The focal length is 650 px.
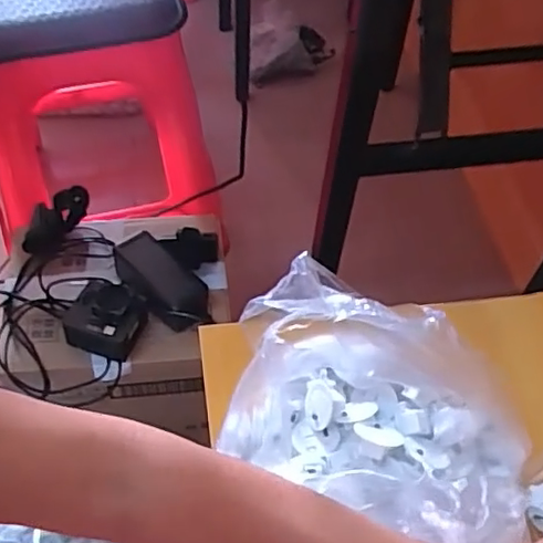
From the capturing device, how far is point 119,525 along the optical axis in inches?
13.30

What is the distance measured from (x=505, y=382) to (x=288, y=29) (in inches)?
47.93

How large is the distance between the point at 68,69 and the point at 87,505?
0.75 meters

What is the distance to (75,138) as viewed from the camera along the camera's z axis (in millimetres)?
1491

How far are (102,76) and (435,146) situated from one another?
1.652ft

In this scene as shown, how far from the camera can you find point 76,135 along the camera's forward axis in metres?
1.49

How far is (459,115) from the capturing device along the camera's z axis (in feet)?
2.31

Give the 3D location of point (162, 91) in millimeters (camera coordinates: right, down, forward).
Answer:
(-176, -289, 1049)

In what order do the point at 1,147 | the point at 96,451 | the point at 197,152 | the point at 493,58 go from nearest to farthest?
the point at 96,451 < the point at 493,58 < the point at 1,147 < the point at 197,152

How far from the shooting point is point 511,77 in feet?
2.30

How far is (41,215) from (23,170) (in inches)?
11.26

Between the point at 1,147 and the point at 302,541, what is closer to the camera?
the point at 302,541

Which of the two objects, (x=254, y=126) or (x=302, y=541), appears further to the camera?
(x=254, y=126)

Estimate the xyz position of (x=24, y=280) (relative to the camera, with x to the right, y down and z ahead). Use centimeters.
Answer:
(-32.2, 1.2, 84.1)

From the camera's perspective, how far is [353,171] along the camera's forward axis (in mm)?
726

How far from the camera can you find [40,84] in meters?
0.96

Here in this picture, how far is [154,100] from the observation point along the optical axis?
1.05 meters

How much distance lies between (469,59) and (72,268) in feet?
1.78

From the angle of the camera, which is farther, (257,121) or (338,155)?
(257,121)

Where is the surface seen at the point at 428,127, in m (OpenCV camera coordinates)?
(0.165, -0.151, 0.697)

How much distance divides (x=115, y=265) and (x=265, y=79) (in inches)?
36.36

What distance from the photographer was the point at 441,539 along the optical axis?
34.8 cm

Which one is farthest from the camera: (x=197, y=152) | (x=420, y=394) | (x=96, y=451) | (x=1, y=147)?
(x=197, y=152)
